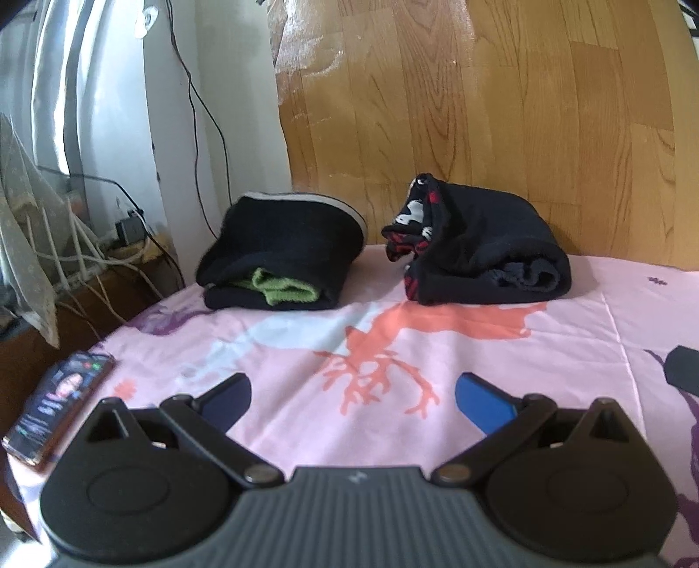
Not the pixel distance, the real one: how far is the pink printed sheet at (437, 350) from the spot at pixel (150, 176)? [mm]
Answer:
558 millimeters
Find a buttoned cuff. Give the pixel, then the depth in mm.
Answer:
no buttoned cuff in view
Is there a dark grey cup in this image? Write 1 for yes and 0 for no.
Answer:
0
Say the depth of the spot at pixel (454, 404). [mm]
Answer:
186 millimeters
